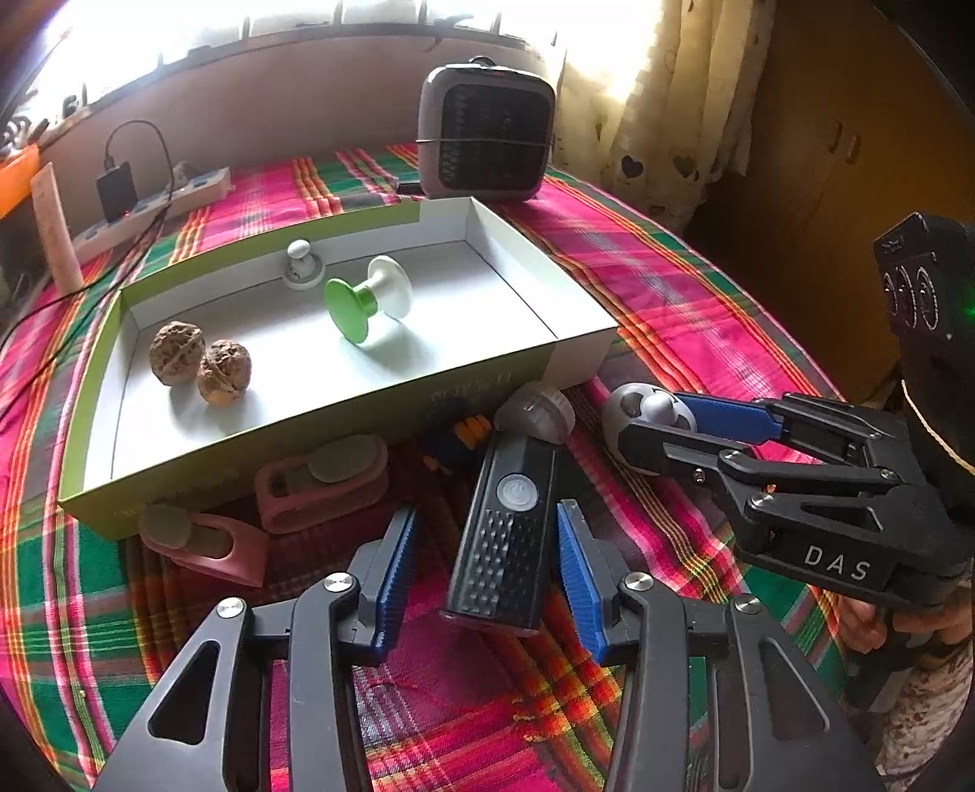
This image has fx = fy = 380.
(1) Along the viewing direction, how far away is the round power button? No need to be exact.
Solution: Close to 12 cm.
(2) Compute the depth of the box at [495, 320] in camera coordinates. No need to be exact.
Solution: It's 20 cm away.
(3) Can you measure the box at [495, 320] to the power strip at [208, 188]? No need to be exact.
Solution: Roughly 37 cm in a straight line.
